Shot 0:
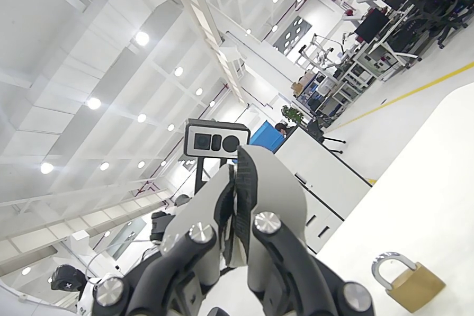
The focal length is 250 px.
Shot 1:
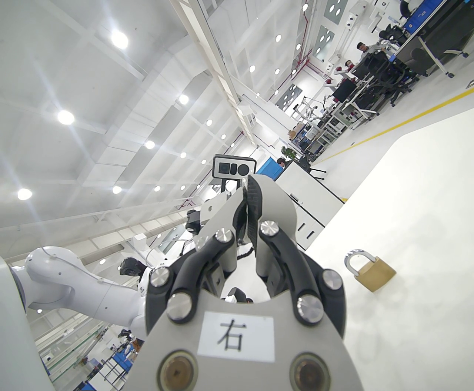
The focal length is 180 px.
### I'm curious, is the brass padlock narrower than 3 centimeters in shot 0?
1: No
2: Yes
1: No

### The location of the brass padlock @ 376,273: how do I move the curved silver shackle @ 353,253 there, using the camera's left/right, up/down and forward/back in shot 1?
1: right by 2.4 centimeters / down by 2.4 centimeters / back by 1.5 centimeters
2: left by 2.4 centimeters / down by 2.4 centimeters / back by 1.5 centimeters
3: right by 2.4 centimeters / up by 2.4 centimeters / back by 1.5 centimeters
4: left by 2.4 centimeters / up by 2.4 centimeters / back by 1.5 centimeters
1: right by 2.4 centimeters / down by 2.4 centimeters / back by 1.5 centimeters

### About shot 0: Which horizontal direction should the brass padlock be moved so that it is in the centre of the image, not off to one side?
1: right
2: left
2: left

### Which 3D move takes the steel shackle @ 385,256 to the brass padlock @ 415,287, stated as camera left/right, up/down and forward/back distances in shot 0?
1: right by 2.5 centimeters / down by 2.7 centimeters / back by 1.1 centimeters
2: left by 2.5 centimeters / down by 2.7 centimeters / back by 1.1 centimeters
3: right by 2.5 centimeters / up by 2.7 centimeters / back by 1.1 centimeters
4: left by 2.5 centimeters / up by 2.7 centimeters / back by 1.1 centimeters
1: right by 2.5 centimeters / down by 2.7 centimeters / back by 1.1 centimeters

